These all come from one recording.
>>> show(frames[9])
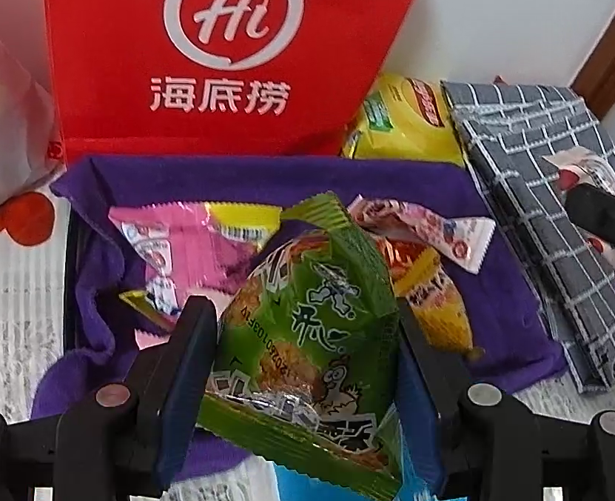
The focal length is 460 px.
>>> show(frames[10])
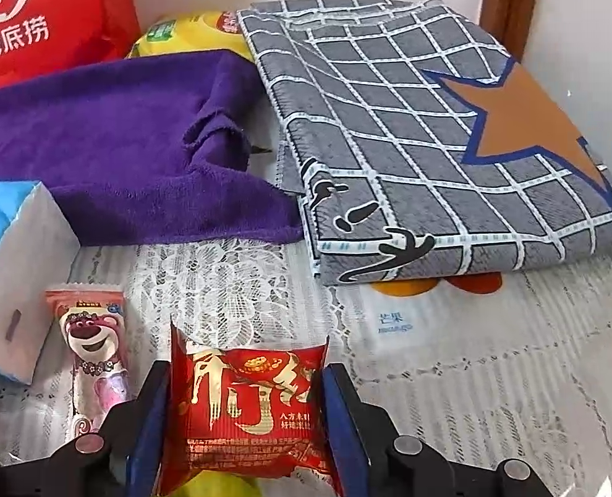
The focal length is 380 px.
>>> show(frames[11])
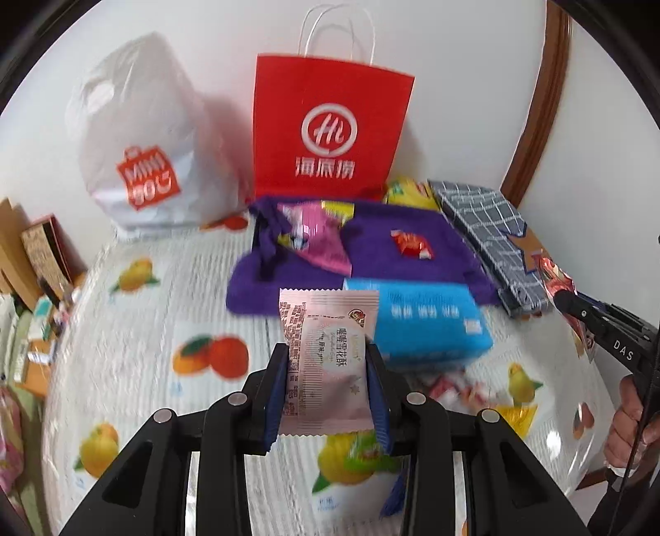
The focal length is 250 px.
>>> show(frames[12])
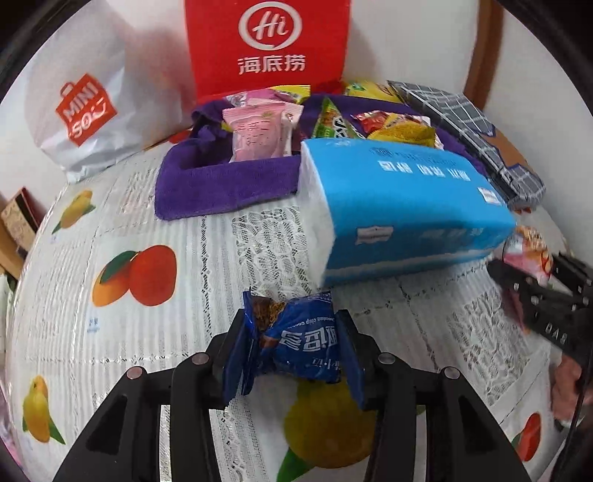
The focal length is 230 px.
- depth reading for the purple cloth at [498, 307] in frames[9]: 34.2 centimetres
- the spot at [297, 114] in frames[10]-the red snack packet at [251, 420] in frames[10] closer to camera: The red snack packet at [251, 420] in frames[10]
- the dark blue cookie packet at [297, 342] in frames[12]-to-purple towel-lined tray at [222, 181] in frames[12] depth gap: 5.7 centimetres
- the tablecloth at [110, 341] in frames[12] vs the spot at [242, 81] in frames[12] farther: The spot at [242, 81] in frames[12]
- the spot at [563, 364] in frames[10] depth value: 16.0 centimetres
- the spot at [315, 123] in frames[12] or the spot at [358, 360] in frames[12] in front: The spot at [358, 360] in frames[12]
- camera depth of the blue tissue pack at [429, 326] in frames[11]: 22.0 centimetres
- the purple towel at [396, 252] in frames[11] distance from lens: 38.3 centimetres
